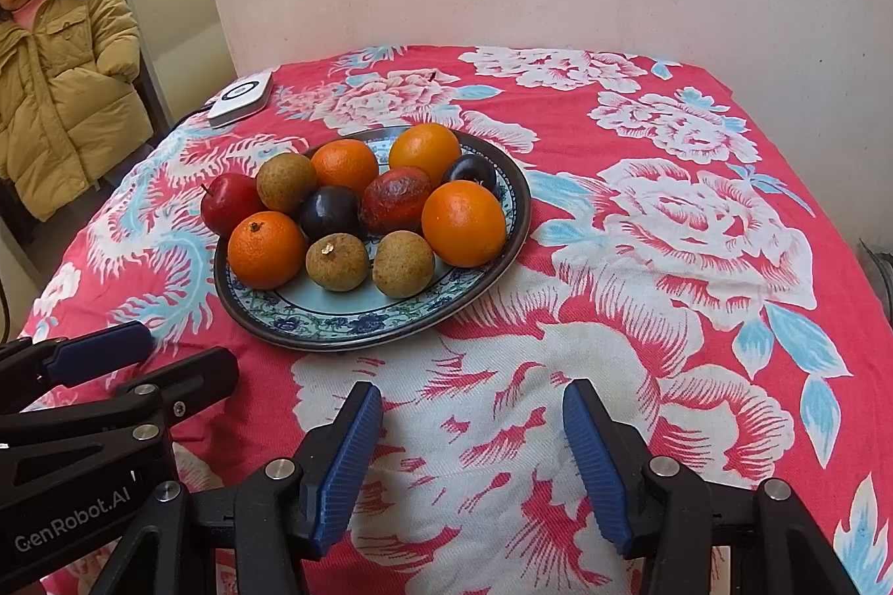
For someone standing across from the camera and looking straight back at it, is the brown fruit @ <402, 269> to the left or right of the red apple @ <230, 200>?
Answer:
left
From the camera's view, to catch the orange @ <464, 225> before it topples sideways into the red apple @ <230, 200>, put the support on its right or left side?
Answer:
left
